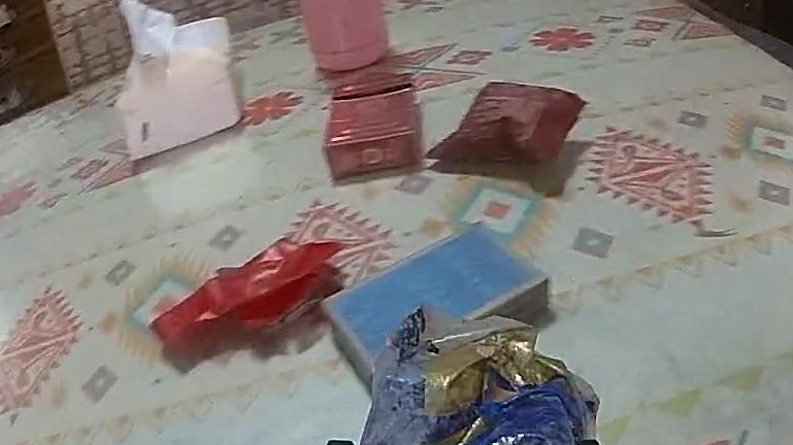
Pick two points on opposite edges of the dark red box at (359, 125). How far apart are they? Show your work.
Actual span ≈ 5.9 cm
Endpoints: (326, 130), (419, 116)
Apparent span = √((419 − 326)² + (130 − 116)²) = 94 px
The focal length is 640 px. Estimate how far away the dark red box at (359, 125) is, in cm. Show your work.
Distance = focal length × actual span ÷ apparent span = 640 × 5.9 ÷ 94 = 40.2 cm
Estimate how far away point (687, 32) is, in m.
0.499
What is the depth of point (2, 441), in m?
0.258
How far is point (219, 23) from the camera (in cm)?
49.8
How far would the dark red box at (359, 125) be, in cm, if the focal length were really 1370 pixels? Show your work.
Distance = focal length × actual span ÷ apparent span = 1370 × 5.9 ÷ 94 = 86.0 cm
